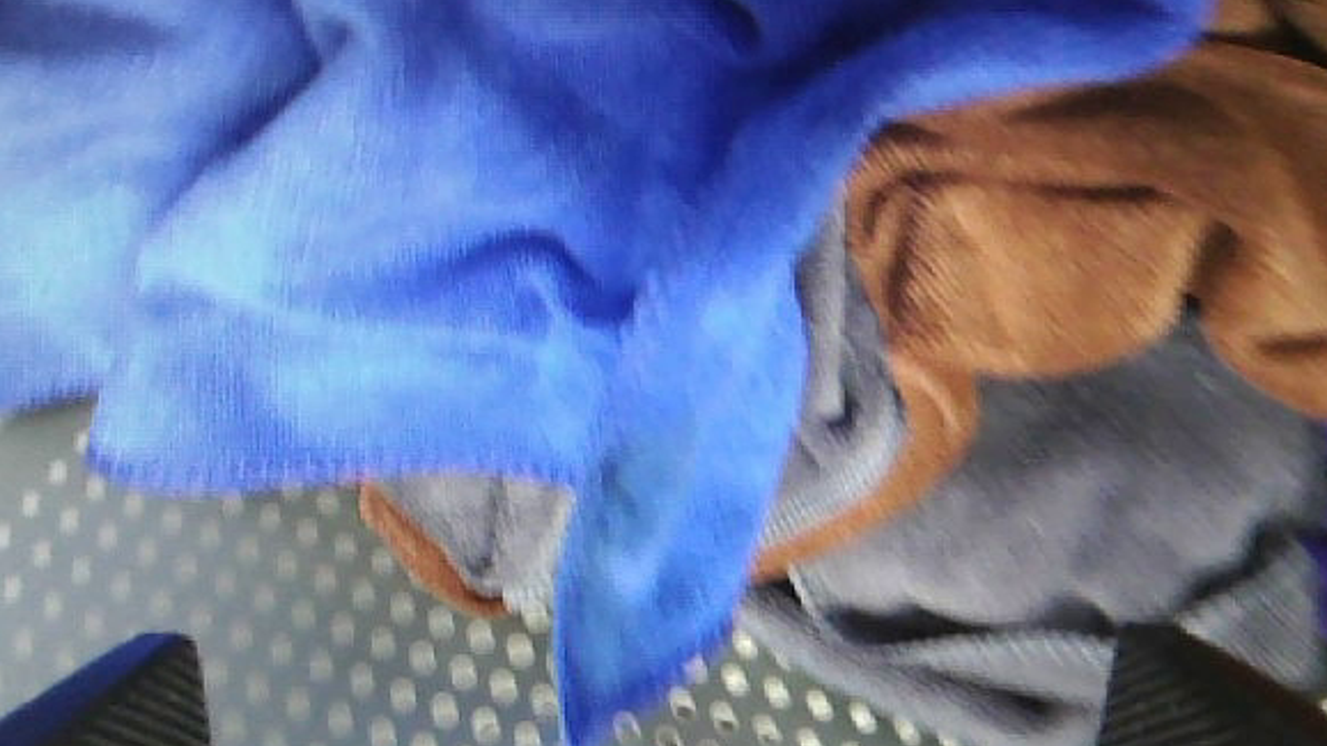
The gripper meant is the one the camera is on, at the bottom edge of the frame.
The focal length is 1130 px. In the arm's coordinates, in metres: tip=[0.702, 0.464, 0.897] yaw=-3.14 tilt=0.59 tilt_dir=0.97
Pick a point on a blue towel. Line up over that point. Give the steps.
Blue towel: at (375, 193)
Spot straight below the gripper: (896, 133)
Gap right in the image: about -0.070 m
Gap up in the image: about 0.002 m
Image right, in the arm's axes = (cos(yaw), sin(yaw)) = (cos(-3.14), sin(-3.14)) = (-1.000, -0.002)
Image up, in the arm's axes = (-sin(yaw), cos(yaw)) = (0.002, -1.000)
Move = gap right * image right + gap up * image up = -0.070 * (-1.000, -0.002) + 0.002 * (0.002, -1.000) = (0.070, -0.002) m
New position = tip + move = (0.702, 0.464) + (0.070, -0.002) = (0.772, 0.462) m
Distance to move = sqrt(0.070^2 + (-0.002)^2) = 0.070 m
Lined up before moving (within 0.02 m)? 0.070 >= 0.02, so no
